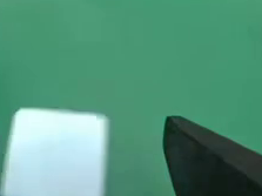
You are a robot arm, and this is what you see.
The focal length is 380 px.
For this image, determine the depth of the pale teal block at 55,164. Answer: 11.2 centimetres
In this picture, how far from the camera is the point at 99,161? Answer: 11.4 centimetres
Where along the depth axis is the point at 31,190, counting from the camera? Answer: 10.8 centimetres
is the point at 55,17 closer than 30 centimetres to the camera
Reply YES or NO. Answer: YES
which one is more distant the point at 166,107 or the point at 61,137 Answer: the point at 166,107
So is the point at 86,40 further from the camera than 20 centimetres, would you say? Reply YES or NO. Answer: NO
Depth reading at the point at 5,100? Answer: 15.1 centimetres
